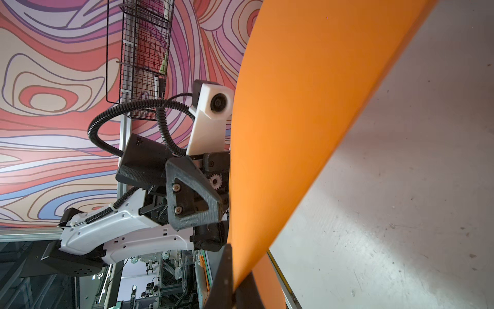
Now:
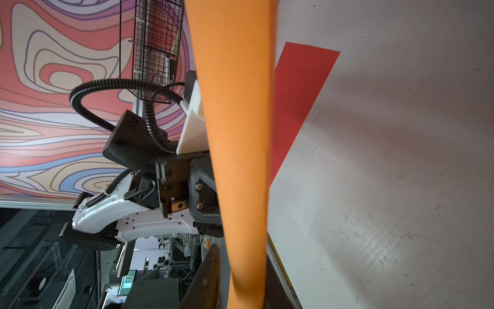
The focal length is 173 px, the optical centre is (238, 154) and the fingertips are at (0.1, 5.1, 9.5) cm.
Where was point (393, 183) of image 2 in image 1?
[374, 180]
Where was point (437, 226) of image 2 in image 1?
[413, 215]
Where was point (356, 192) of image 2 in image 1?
[344, 192]
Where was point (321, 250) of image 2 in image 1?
[317, 250]
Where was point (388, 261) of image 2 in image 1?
[377, 252]
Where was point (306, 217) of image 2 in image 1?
[299, 221]
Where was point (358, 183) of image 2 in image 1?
[344, 184]
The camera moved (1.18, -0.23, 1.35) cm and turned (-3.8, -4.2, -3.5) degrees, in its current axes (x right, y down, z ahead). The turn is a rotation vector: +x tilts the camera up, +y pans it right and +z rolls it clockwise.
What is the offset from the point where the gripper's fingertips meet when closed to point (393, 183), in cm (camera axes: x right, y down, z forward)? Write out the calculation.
In image 1: (374, 180)
Lens distortion: small
Corrected for the turn = (374, 180) rotated by (3.8, 4.2, 3.5) degrees = (393, 179)
Disparity in y = 179 - 183 = -4 px, too small to triangulate
Estimated depth ~ 19.6 cm
Right of the camera ~ 17.6 cm
Down from the camera ~ 3.1 cm
From the fingertips = (right, down, depth) - fingertips = (17.6, 3.1, 19.6) - (0.1, 5.1, 9.5) = (17.5, -2.0, 10.1) cm
Between the fingers? no
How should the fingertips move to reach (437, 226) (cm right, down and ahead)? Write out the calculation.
In image 1: (413, 215)
Lens distortion: small
Corrected for the turn = (413, 215) rotated by (3.8, 4.2, 3.5) degrees = (432, 218)
Disparity in y = 218 - 226 = -8 px, too small to triangulate
Estimated depth ~ 16.0 cm
Right of the camera ~ 18.5 cm
Down from the camera ~ 6.2 cm
From the fingertips = (right, down, depth) - fingertips = (18.5, 6.2, 16.0) - (0.1, 5.1, 9.5) = (18.4, 1.1, 6.5) cm
Between the fingers? no
